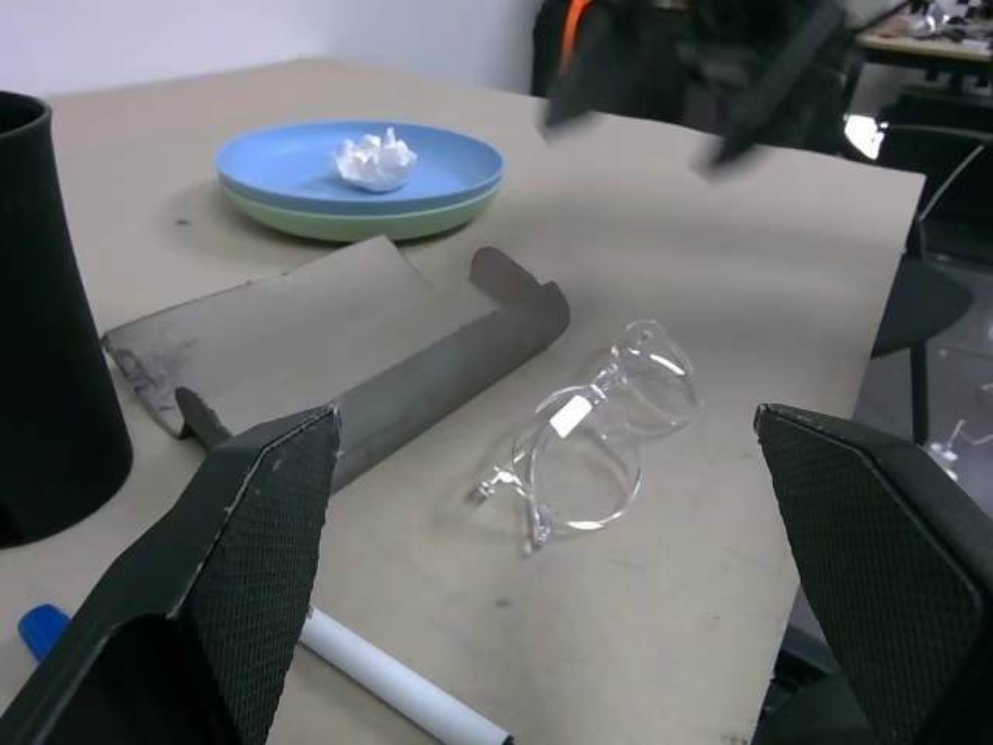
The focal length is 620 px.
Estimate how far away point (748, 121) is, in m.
0.20
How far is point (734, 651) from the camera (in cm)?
18.0
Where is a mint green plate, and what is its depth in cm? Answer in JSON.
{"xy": [343, 222], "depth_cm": 37.0}
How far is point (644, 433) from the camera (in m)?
0.26
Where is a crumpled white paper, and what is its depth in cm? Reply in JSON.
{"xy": [376, 155], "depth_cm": 43.3}
